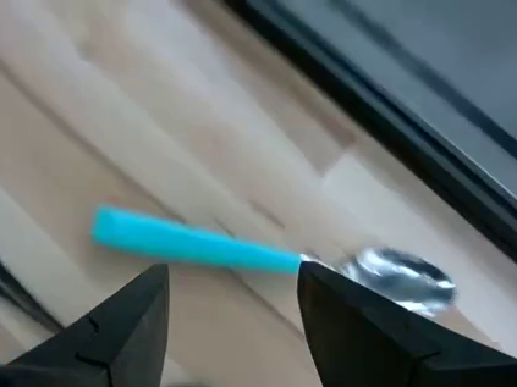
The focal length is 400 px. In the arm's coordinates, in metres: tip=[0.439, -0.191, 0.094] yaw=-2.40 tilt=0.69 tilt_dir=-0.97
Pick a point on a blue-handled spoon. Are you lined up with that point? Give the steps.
Blue-handled spoon: at (196, 242)
Going straight down, the gripper lands at: (202, 315)
Gap right in the picture ≈ -0.006 m
Gap up in the picture ≈ 0.035 m
Picture right, in the arm's axes = (cos(yaw), sin(yaw)) = (cos(-2.40), sin(-2.40)) = (-0.737, -0.675)
Picture up, in the arm's axes = (-sin(yaw), cos(yaw)) = (0.675, -0.737)
Move = gap right × picture right + gap up × picture up = -0.006 × (-0.737, -0.675) + 0.035 × (0.675, -0.737) = (0.028, -0.022) m
New position = tip + move = (0.439, -0.191) + (0.028, -0.022) = (0.467, -0.213) m
Length of the move = √(0.028² + (-0.022)²) = 0.036 m
Lined up (within 0.02 m)? 0.036 ≥ 0.02, so no
